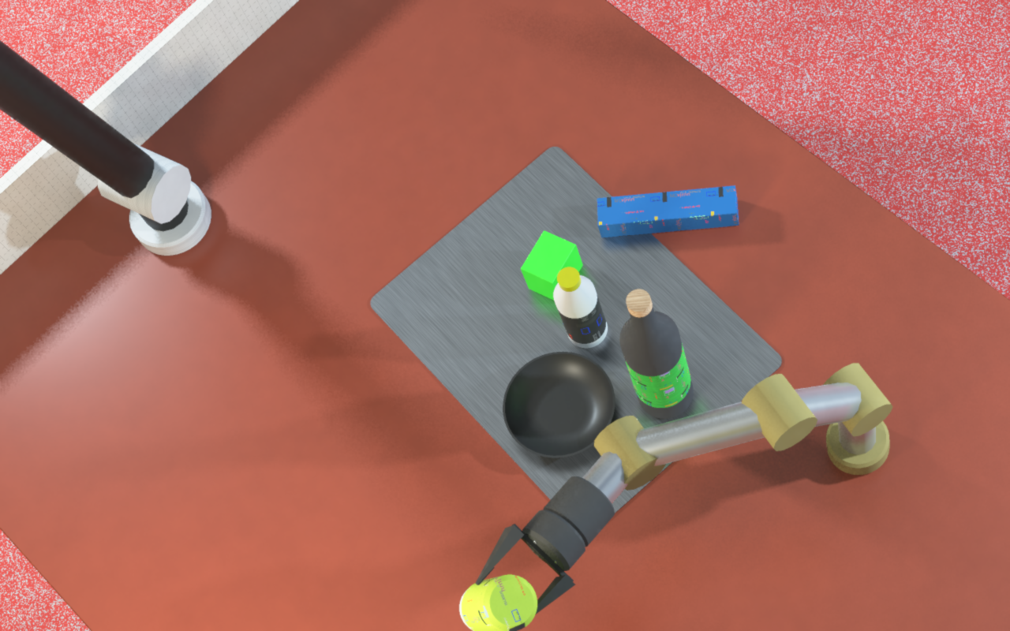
Straight-line distance, point x=507, y=397 to the bottle at x=655, y=359: 0.3 metres.
Point x=568, y=577 is at a depth of 2.2 metres.
As for the box at x=667, y=211 and point x=759, y=109, the farther away is point x=759, y=109.
